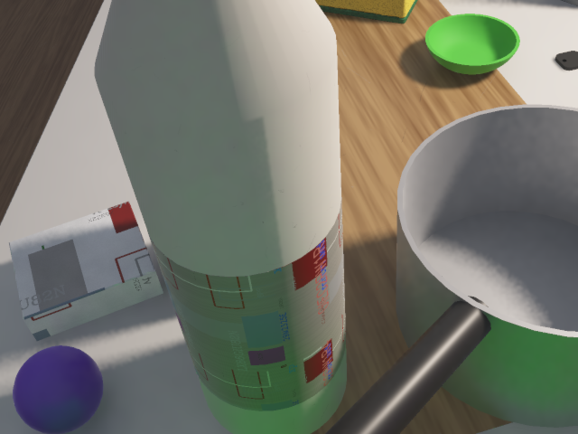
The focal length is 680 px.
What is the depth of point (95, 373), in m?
0.391
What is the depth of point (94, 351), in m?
0.441
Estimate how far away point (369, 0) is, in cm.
66.4
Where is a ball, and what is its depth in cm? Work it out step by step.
Location: (58, 390)
Edges: (13, 389), (102, 389)
Apparent span = 102 - 13 = 89 px
True span ≈ 4.8 cm
Depth = focal length · true span / apparent span = 680 · 4.8 / 89 = 36.7 cm
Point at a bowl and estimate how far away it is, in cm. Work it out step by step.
Location: (471, 42)
Edges: (426, 43), (519, 43)
Apparent span = 519 - 426 = 93 px
True span ≈ 7.9 cm
Depth = focal length · true span / apparent span = 680 · 7.9 / 93 = 57.8 cm
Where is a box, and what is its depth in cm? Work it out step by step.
Location: (82, 270)
Edges: (18, 293), (145, 245)
Apparent span = √((145 - 18)² + (293 - 245)²) = 136 px
True span ≈ 8.6 cm
Depth = focal length · true span / apparent span = 680 · 8.6 / 136 = 43.0 cm
